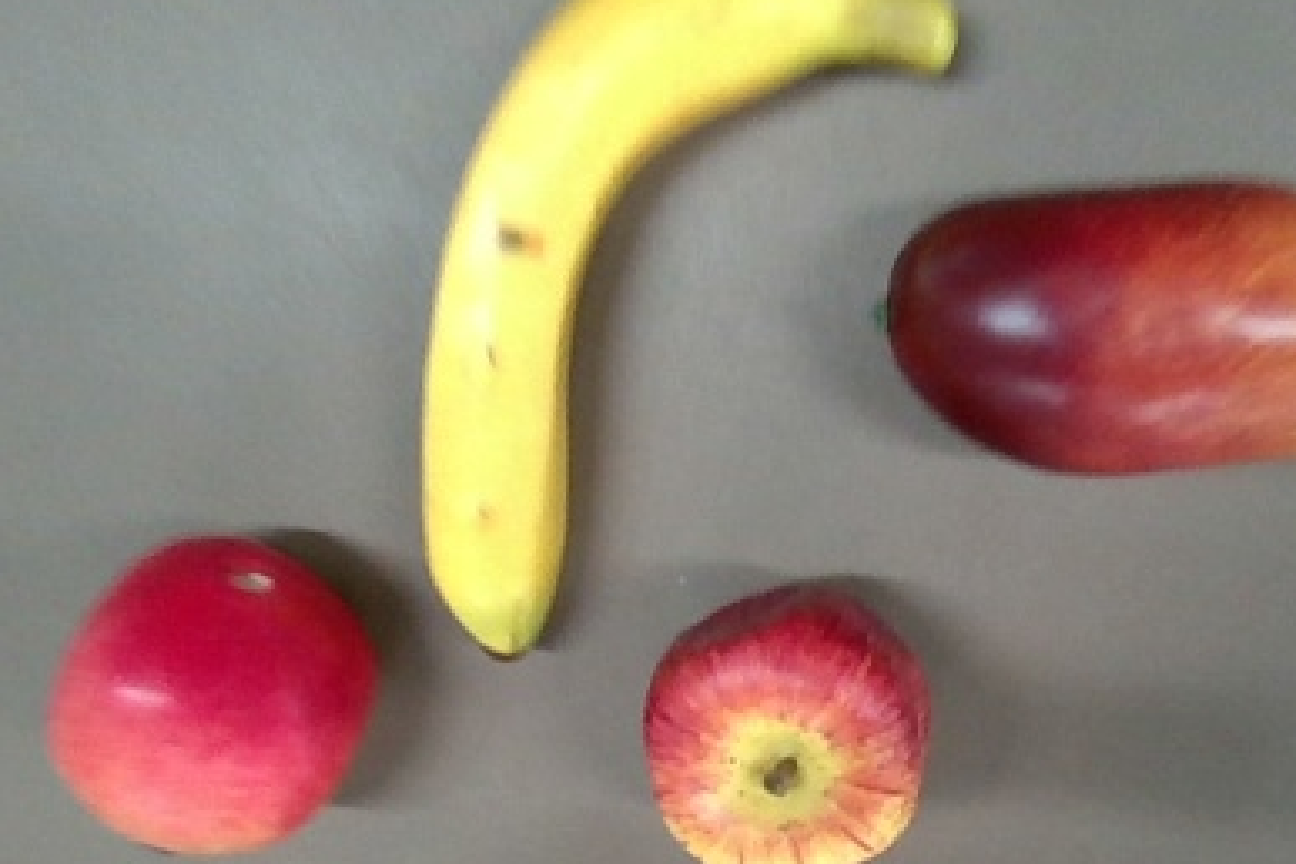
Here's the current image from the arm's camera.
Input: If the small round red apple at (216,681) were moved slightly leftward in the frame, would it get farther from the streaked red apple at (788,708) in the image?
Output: yes
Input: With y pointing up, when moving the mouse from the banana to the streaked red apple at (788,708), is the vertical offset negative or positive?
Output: negative
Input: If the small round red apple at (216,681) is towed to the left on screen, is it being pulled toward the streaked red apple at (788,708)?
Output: no
